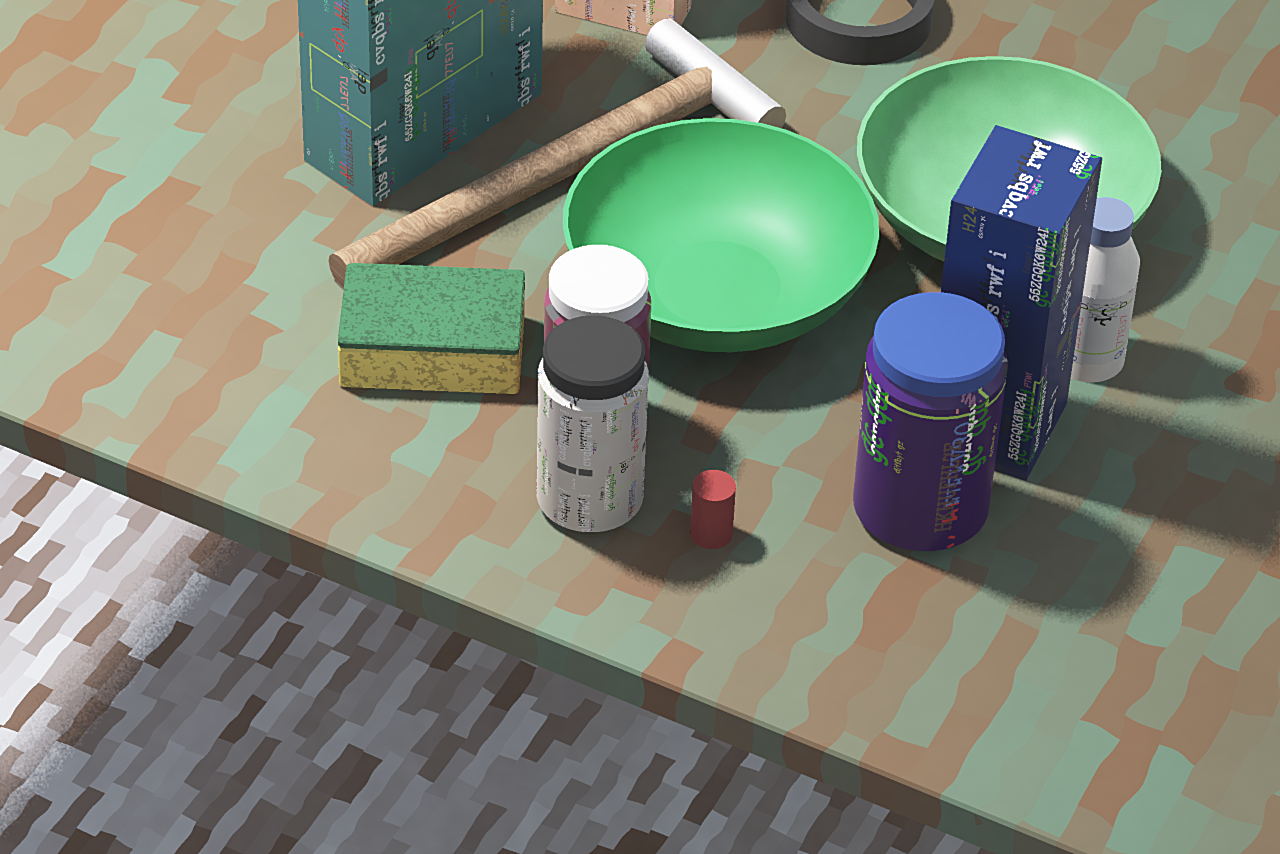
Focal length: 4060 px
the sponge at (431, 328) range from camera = 2.4 metres
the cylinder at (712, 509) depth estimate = 2.3 metres
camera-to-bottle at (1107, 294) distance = 2.4 metres
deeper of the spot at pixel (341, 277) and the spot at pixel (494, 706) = The spot at pixel (494, 706)
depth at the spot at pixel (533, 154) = 2.5 metres
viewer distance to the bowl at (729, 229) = 2.5 metres
